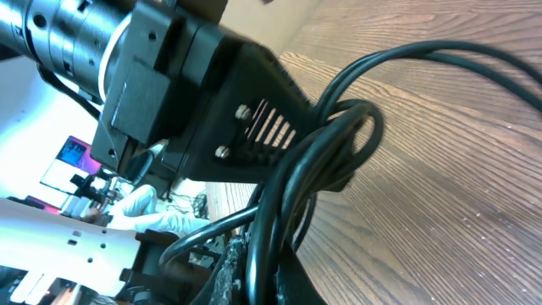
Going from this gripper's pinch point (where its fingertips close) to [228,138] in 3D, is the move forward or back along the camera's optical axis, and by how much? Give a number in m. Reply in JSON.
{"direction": "forward", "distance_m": 0.027}

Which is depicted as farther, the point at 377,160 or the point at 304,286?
the point at 377,160

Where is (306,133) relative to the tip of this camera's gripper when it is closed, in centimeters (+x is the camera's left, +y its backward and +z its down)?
(-1.7, -3.0, -4.3)

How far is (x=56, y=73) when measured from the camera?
126 millimetres

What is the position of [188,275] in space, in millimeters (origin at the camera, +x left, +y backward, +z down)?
(101, -344, 157)

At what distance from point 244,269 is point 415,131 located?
1.034 feet

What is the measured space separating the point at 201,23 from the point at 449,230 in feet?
0.86

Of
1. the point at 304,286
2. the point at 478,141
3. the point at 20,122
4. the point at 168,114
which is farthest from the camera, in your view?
the point at 20,122

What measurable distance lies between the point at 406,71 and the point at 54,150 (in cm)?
337.5

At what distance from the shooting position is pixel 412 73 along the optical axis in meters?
0.38

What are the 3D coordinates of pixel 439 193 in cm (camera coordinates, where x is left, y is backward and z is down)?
(-16.6, -26.4, 4.1)

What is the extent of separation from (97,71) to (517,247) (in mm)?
290

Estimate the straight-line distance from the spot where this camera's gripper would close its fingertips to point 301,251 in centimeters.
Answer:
29.0

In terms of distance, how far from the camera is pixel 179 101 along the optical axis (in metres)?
0.10

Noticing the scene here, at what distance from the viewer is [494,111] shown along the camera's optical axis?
0.27m

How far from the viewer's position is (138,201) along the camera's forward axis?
6.484 ft

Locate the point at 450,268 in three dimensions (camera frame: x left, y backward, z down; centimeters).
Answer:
(-15.1, -22.6, 9.8)

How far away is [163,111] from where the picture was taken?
0.10 meters

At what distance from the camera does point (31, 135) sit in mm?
2730

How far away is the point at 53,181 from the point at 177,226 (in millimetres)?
1580

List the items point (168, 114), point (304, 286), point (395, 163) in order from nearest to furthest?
1. point (304, 286)
2. point (168, 114)
3. point (395, 163)

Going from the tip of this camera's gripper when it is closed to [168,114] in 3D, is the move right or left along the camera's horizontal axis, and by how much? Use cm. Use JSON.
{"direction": "left", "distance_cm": 3.6}

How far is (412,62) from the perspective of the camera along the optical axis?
38.6 cm

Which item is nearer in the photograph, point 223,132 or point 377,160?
point 223,132

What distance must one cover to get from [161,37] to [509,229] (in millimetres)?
271

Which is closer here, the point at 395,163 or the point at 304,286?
the point at 304,286

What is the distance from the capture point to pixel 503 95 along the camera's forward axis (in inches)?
10.54
